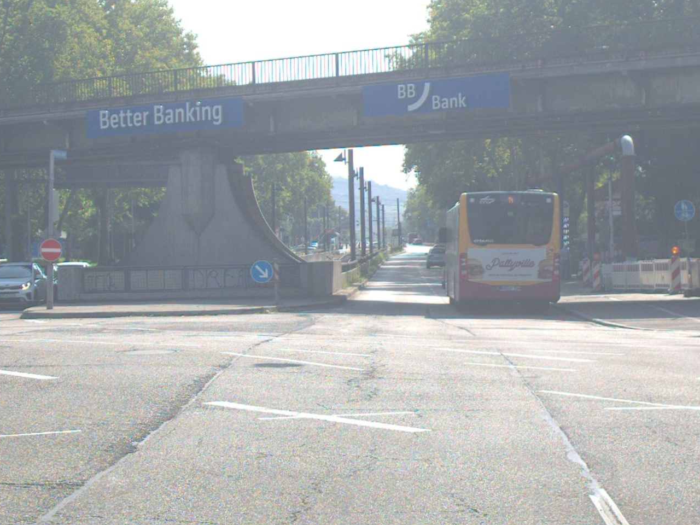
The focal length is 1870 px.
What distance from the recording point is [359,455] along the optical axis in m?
13.1

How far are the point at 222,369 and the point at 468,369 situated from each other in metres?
2.80

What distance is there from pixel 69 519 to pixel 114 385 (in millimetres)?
8015

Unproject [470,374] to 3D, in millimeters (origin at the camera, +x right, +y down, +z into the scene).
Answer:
(1289, 1195, 20114)

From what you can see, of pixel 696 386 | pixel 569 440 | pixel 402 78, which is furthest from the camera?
pixel 402 78

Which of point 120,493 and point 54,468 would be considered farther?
point 54,468

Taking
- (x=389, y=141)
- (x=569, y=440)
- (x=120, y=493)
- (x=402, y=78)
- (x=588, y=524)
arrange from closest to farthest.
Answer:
(x=588, y=524)
(x=120, y=493)
(x=569, y=440)
(x=402, y=78)
(x=389, y=141)

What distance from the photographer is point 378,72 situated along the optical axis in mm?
55621

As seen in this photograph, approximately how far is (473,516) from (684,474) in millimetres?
2317

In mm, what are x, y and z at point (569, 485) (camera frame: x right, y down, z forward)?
(1368, 1385, 11735)

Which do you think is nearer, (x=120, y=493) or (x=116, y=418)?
(x=120, y=493)

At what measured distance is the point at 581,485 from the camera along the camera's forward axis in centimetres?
1176

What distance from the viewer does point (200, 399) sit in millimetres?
17118

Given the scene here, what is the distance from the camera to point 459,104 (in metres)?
52.6

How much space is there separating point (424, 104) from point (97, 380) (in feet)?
116

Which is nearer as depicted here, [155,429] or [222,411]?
[155,429]

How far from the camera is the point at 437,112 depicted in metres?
54.8

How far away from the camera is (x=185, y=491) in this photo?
11.4 m

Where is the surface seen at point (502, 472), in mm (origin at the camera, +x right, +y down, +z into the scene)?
(1008, 1376, 12355)

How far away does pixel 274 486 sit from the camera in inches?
457

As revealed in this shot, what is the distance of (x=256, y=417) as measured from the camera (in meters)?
15.6

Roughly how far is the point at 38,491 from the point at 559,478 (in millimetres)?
3329

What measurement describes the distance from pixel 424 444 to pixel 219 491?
9.03ft
